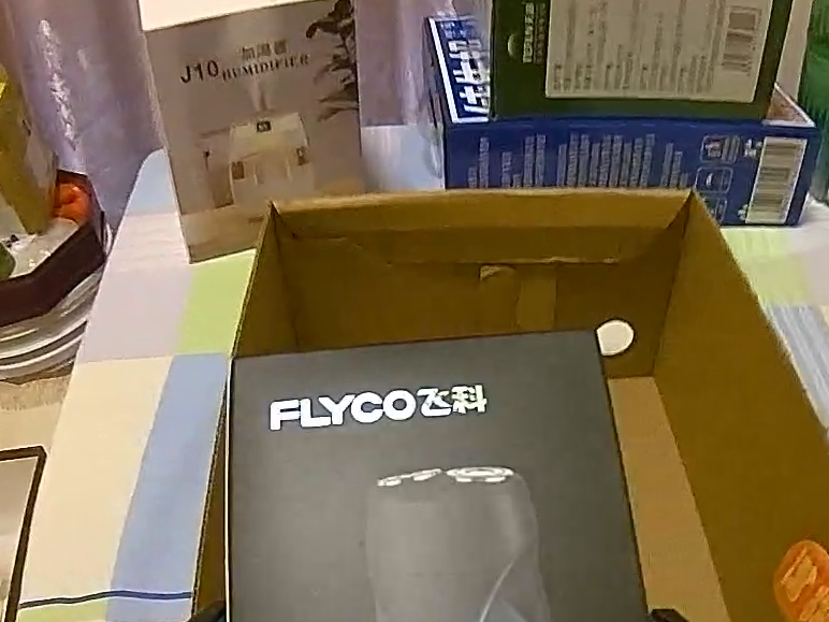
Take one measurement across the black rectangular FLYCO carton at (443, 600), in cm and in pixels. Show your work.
Actual size ≈ 7.4 cm
Edge pixels: (228, 612), (642, 589)
Apparent size = √((642 - 228)² + (612 - 589)²) = 415 px
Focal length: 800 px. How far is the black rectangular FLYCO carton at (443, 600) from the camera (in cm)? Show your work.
Distance from the camera = focal length × actual size / apparent size = 800 × 7.4 / 415 = 14.3 cm
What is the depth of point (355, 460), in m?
0.149
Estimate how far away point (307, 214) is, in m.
0.369
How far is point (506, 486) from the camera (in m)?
0.146
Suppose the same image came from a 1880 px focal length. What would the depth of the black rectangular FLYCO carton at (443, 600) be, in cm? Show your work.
Distance from the camera = focal length × actual size / apparent size = 1880 × 7.4 / 415 = 33.5 cm
